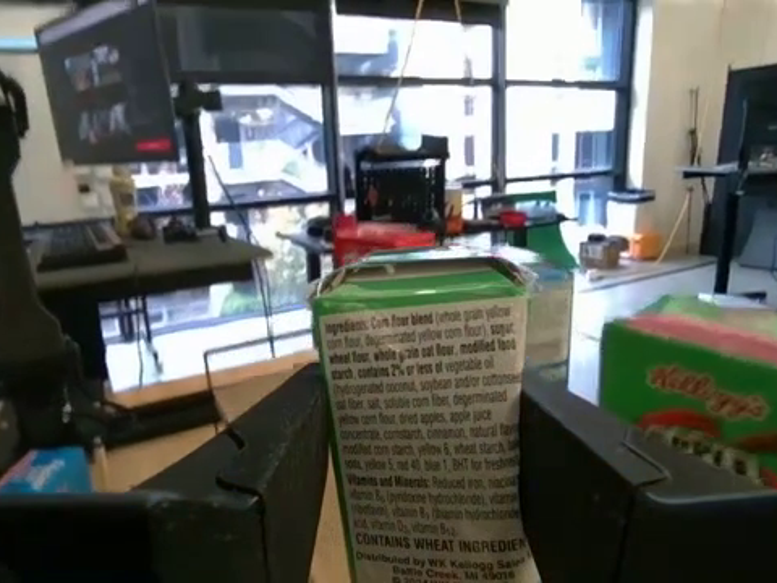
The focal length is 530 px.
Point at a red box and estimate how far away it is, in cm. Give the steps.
Location: (366, 237)
Edge pixels: (333, 248), (419, 230)
Span in pixels = √((419 − 333)² + (248 − 230)²) = 88 px
Real span ≈ 7.0 cm
Depth = focal length × real span / span in pixels = 530 × 7.0 / 88 = 42.2 cm
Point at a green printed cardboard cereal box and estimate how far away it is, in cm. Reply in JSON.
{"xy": [740, 381], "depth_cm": 15.1}
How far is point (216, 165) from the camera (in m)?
3.702
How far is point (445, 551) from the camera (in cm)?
9.8
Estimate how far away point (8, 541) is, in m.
0.036
